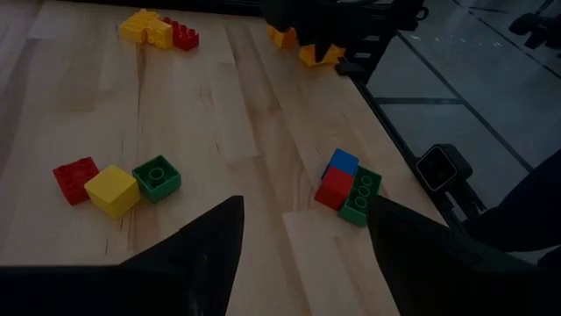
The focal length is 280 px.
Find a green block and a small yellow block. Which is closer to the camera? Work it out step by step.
Green block: at (156, 175), depth ≈ 27.5 cm
Small yellow block: at (111, 188), depth ≈ 24.2 cm
Depths: 24.2 < 27.5
Closer: small yellow block
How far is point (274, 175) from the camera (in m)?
0.328
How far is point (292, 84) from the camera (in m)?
0.449
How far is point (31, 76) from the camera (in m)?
0.342
